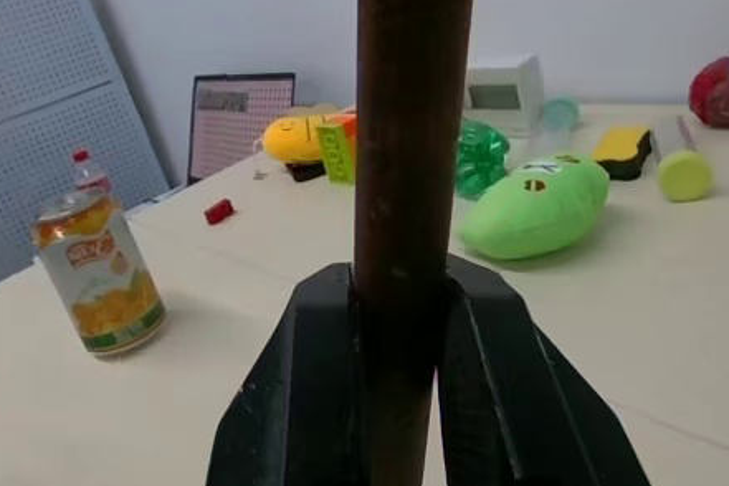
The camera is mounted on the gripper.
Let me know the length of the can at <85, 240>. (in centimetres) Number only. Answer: 11.8
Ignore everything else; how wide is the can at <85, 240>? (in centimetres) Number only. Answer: 6.2
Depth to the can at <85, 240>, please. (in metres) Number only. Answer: 0.448
